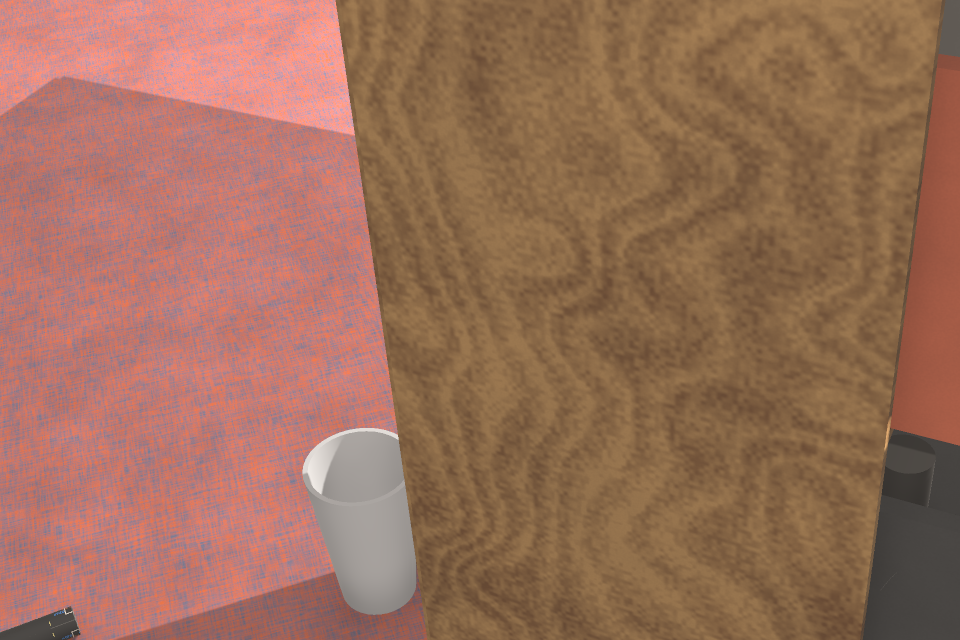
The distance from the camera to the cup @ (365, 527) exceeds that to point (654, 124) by 38.7 centimetres.
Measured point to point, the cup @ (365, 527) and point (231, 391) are 27.0 centimetres apart.
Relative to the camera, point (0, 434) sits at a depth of 104.4 centimetres.
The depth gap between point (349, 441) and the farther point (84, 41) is 67.7 centimetres.
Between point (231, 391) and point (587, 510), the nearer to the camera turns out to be point (587, 510).
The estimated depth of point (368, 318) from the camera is 112.1 centimetres.
